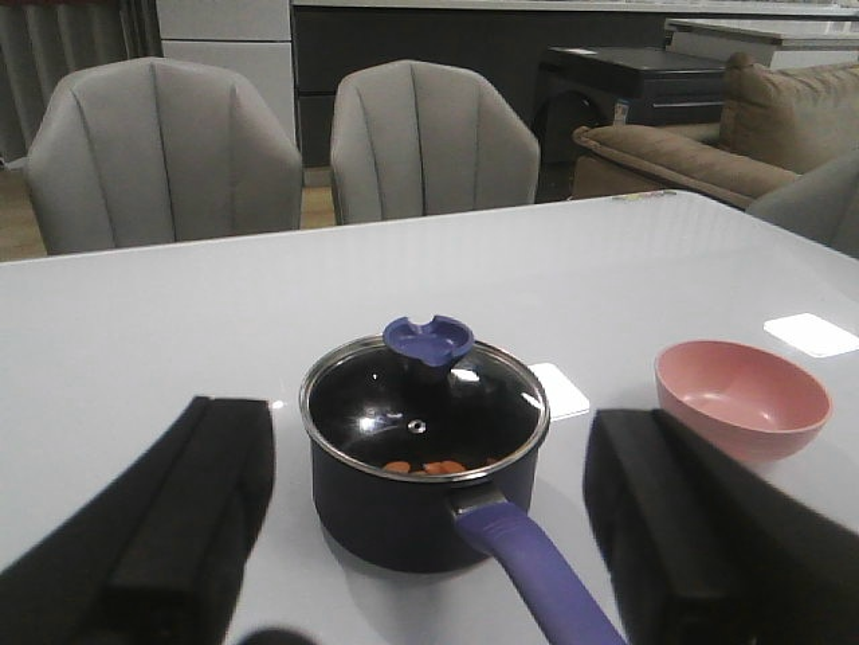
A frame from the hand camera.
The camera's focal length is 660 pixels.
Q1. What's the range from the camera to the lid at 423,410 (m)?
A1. Its depth is about 0.435 m.

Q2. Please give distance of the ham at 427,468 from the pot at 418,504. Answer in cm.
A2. That's roughly 2.2 cm.

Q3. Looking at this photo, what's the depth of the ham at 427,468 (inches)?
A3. About 15.7 in.

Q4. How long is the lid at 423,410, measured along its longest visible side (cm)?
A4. About 16.8 cm.

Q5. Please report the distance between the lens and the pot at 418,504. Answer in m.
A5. Looks like 0.392 m.

